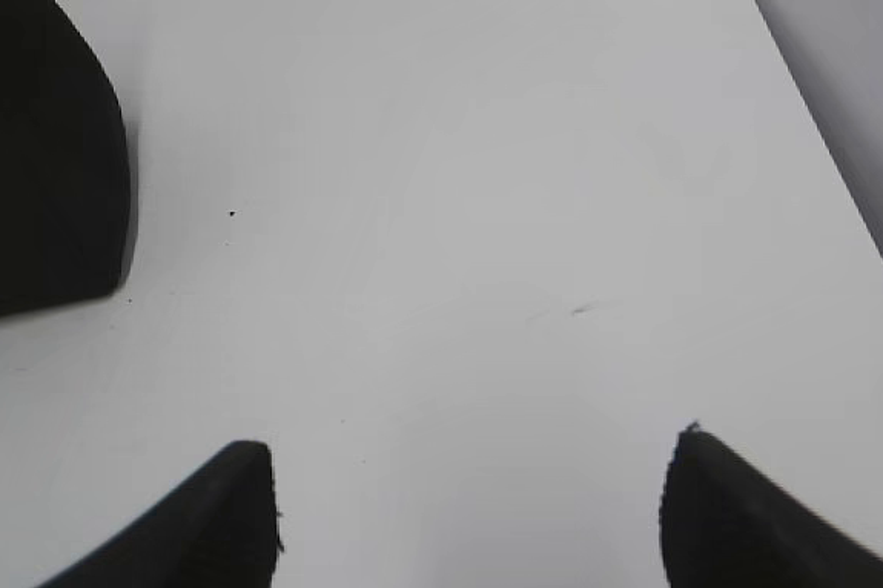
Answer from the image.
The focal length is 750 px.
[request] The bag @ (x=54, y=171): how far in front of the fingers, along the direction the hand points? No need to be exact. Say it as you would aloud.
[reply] twenty-seven centimetres
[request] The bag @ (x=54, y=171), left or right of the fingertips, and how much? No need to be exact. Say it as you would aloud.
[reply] left by nineteen centimetres
